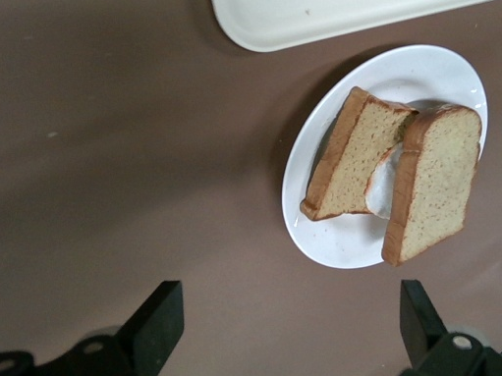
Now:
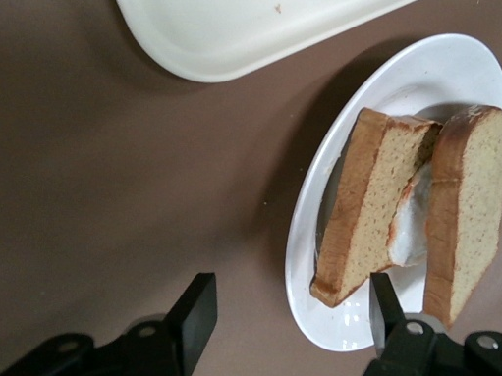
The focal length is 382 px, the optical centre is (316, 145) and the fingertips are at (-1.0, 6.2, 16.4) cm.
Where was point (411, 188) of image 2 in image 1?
[388, 155]
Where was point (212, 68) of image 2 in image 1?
[257, 42]
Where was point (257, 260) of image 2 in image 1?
[269, 178]
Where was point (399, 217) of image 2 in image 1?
[376, 173]
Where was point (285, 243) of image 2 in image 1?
[285, 165]
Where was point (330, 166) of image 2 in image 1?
[327, 122]
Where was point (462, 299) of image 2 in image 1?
[415, 248]
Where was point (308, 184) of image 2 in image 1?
[305, 128]
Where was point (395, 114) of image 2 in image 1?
[388, 98]
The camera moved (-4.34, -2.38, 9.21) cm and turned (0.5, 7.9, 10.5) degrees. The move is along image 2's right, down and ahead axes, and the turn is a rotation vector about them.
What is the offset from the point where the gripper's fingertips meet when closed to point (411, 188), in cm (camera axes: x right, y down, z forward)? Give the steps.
In image 1: (388, 155)
Lens distortion: small
Without the rotation = (388, 155) rotated by (-0.5, -7.9, -10.5) degrees = (336, 150)
Disparity in x = 336 − 411 = -75 px
Pixels from centre = 336 − 316 = 20 px
Depth = (focal length × move right − pixels from centre × move ahead) ÷ disparity = (382 × (-4.34) − 20 × 9.21) ÷ (-75) = (-1657.88 − 184.2) ÷ (-75) = -1842.08 ÷ (-75) = 24.6 cm
Right of the camera = (x − centre x) × depth ÷ focal length = (411 − 316) × 24.6 ÷ 382 = 6.1 cm
Down from the camera = (y − centre y) × depth ÷ focal length = (188 − 145) × 24.6 ÷ 382 = 2.8 cm
Offset = (right, down, depth) − fingertips = (6.1, 2.8, 24.6) − (-1.0, 6.2, 16.4) = (7.1, -3.4, 8.2) cm
Between the fingers? no
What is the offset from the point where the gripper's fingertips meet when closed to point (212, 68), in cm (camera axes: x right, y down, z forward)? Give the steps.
In image 1: (257, 42)
Lens distortion: small
Without the rotation = (257, 42) rotated by (-0.5, -7.9, -10.5) degrees = (184, 60)
Disparity in x = 184 − 212 = -28 px
Pixels from centre = 184 − 316 = -132 px
Depth = (focal length × move right − pixels from centre × move ahead) ÷ disparity = (382 × (-4.34) − (-132) × 9.21) ÷ (-28) = (-1657.88 − (-1215.72)) ÷ (-28) = -442.16 ÷ (-28) = 15.8 cm
Right of the camera = (x − centre x) × depth ÷ focal length = (212 − 316) × 15.8 ÷ 382 = -4.3 cm
Down from the camera = (y − centre y) × depth ÷ focal length = (68 − 145) × 15.8 ÷ 382 = -3.2 cm
Offset = (right, down, depth) − fingertips = (-4.3, -3.2, 15.8) − (-1.0, 6.2, 16.4) = (-3.3, -9.4, -0.6) cm
Between the fingers? no
